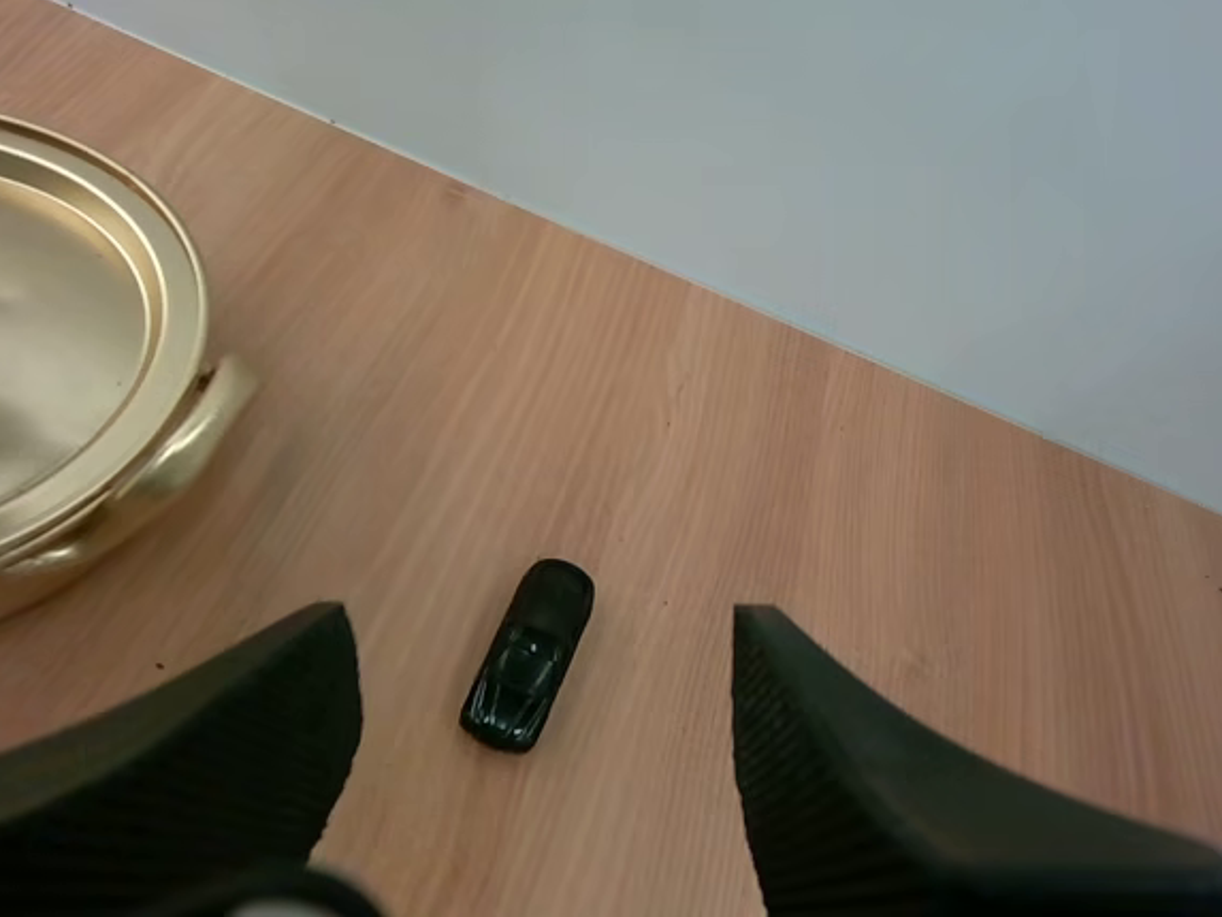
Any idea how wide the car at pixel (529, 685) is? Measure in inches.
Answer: 1.1 inches
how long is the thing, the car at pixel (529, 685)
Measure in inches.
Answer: close to 2.6 inches
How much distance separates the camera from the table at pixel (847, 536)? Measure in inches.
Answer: About 14.8 inches from the camera.
